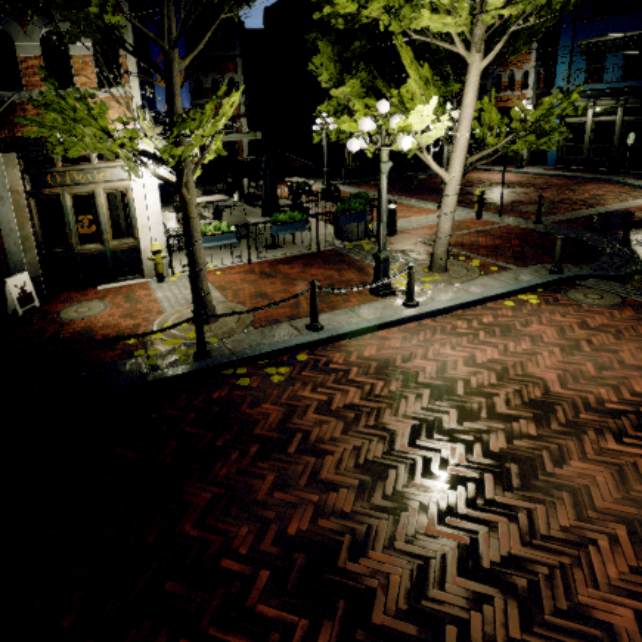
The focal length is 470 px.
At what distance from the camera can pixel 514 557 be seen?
14.6ft

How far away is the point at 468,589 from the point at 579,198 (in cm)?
1858

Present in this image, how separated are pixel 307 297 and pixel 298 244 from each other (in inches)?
166

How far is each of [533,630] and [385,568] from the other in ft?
3.53

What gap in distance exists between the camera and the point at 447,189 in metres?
9.87

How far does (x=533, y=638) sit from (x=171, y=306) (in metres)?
7.54

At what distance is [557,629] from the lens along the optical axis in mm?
3913

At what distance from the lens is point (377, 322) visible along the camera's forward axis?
842 cm

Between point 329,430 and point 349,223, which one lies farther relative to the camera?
point 349,223

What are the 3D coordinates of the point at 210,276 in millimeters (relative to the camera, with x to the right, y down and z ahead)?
(-2685, -1094, 11066)

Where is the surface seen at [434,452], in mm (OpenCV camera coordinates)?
(1217, 1408, 5624)

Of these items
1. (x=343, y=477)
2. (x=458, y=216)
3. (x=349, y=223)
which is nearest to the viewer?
(x=343, y=477)

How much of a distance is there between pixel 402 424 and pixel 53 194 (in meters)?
8.53

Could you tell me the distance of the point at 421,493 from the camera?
5.06m

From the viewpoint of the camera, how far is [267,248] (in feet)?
42.9

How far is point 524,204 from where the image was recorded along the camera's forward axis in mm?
18359

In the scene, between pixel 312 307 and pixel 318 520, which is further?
pixel 312 307

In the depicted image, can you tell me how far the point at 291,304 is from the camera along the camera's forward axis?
9.34 metres

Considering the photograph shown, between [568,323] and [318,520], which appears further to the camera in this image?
[568,323]

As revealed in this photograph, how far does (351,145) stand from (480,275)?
169 inches

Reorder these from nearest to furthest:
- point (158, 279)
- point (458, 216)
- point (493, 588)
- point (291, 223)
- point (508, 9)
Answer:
point (493, 588), point (508, 9), point (158, 279), point (291, 223), point (458, 216)

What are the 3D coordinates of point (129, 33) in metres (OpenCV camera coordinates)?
(-3.96, -5.95, 8.74)

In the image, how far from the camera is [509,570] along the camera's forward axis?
4329 millimetres
